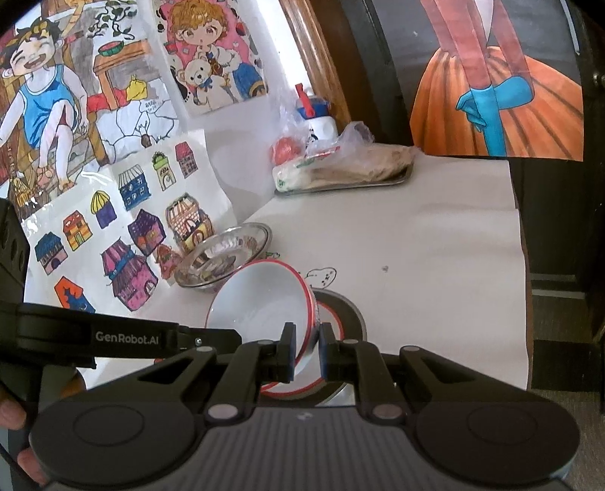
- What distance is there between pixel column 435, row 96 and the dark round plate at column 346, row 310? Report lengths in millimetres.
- I'd say 792 mm.
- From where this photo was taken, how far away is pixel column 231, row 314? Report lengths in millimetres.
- About 188 mm.
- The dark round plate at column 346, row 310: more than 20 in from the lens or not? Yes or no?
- No
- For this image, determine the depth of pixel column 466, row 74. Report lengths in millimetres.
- Depth: 570 mm.
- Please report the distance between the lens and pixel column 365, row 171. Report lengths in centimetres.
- Roughly 50.1 cm.
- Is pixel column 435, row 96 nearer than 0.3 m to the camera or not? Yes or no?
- No
